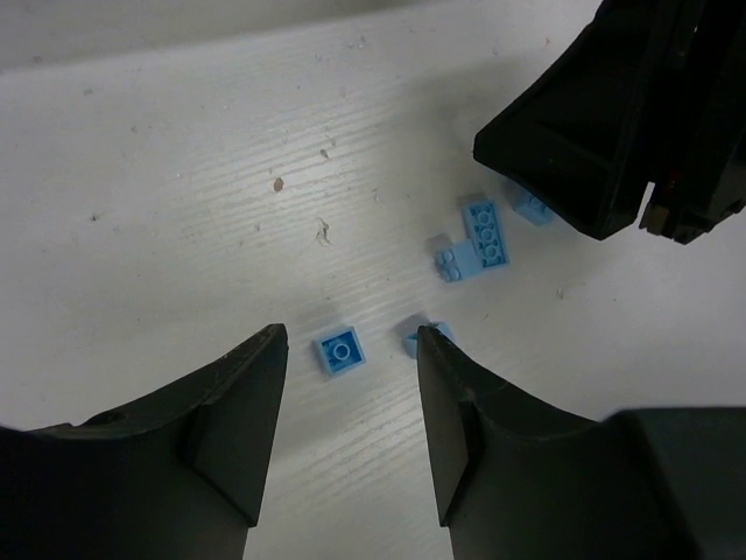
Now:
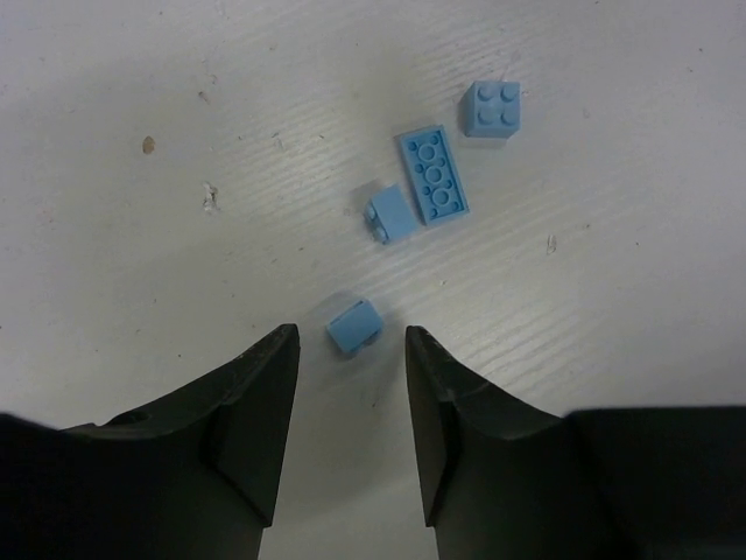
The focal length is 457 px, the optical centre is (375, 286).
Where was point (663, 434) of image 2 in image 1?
on the gripper
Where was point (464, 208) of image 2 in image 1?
[506, 261]
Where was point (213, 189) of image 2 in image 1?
[325, 225]
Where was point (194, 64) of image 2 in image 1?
[319, 129]
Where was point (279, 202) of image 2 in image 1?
[373, 241]
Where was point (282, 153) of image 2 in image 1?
[379, 204]
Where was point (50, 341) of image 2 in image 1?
[179, 335]
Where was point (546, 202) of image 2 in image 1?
[557, 263]
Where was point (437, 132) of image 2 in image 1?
[490, 204]
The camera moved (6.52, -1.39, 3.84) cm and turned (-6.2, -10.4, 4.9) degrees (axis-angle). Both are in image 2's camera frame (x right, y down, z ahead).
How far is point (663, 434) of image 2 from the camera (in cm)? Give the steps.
Same point in image 1: it moves with the camera, so can't triangulate
Estimated depth ~ 3.3 cm
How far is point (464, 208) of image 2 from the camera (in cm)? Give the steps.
Same point in image 1: (506, 261)
Lens distortion: small
Without the rotation = (506, 261) rotated by (6.2, 10.4, -4.9) degrees = (599, 191)
Shift in x = 599 - 464 = 135 px
Pixels from centre = 599 - 375 = 224 px
Depth = (focal length * move right - pixels from centre * move ahead) / shift = (457 * 6.52 - 224 * 3.84) / 135 = (2979.64 - 860.16) / 135 = 2119.48 / 135 = 15.7 cm
